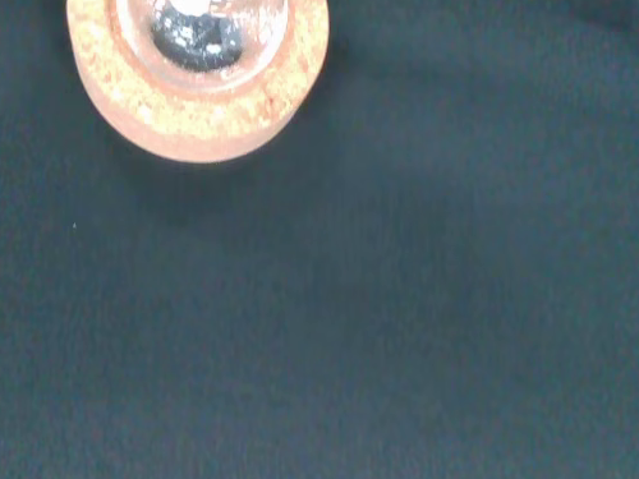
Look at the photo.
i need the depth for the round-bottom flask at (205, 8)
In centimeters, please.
22.4 centimeters
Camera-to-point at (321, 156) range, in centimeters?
27.1 centimeters
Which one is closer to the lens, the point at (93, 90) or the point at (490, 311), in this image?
the point at (93, 90)
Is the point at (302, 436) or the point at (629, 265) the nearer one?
the point at (302, 436)
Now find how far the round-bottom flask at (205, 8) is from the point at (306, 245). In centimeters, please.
8.4 centimeters
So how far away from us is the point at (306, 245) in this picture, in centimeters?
26.5 centimeters
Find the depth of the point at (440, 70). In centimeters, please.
28.7 centimeters
